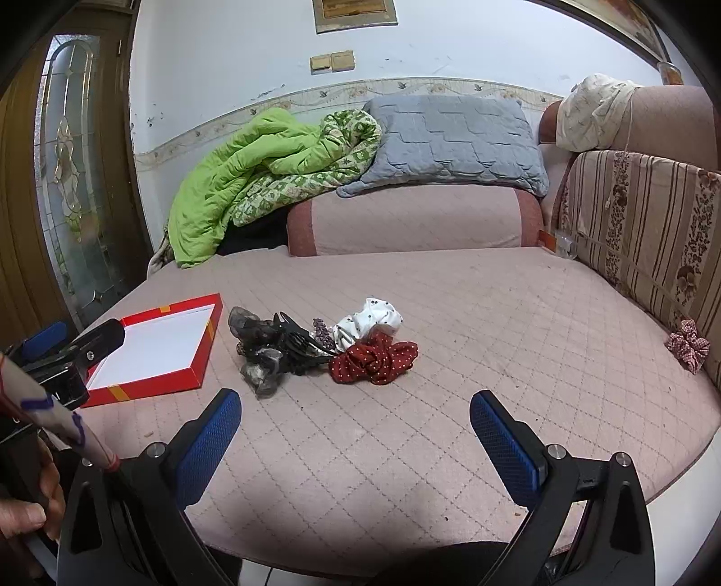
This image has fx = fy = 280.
- Which has more distance from the camera: the surface at [194, 269] or the surface at [344, 286]? Reply in plain English.
- The surface at [194, 269] is deeper.
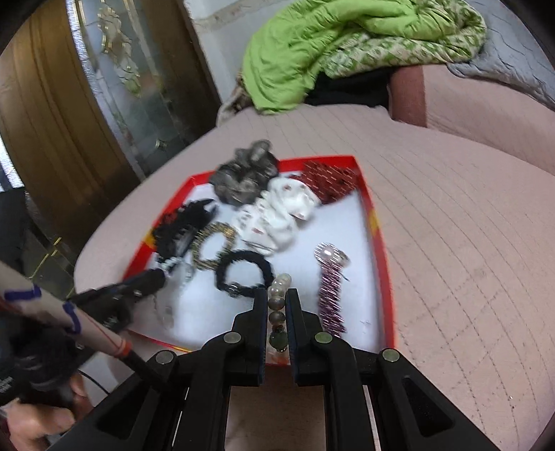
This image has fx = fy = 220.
- Which has more distance from the camera: the surface at [153, 340] or the surface at [352, 405]? Reply in plain English.
- The surface at [153, 340] is deeper.
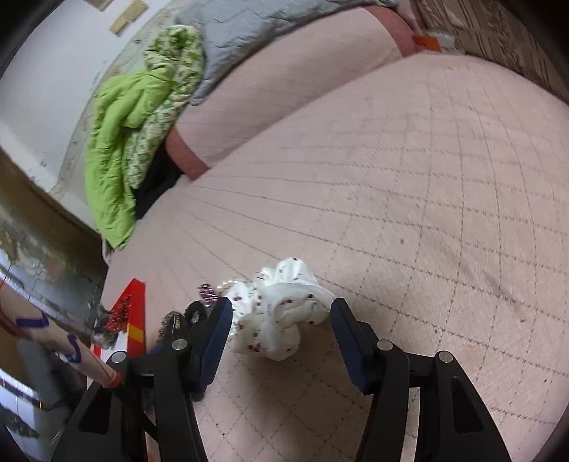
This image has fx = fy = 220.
- Which has more distance from the camera: the surface at [410, 197] or the surface at [295, 60]? Reply in plain English.
- The surface at [295, 60] is deeper.
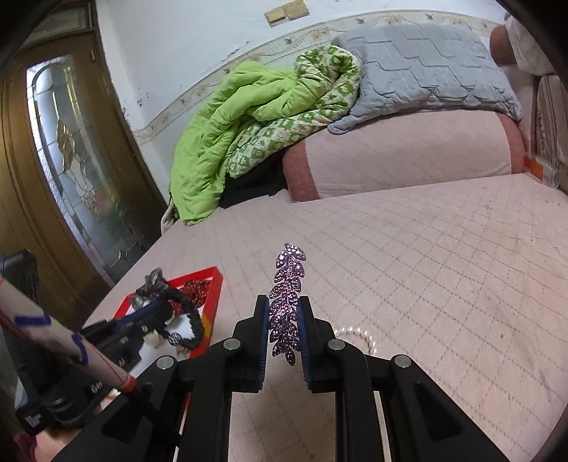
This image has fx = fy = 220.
- Which has more distance from the camera: the surface at [337, 380] or the surface at [186, 300]? Reply in plain English.
- The surface at [186, 300] is deeper.
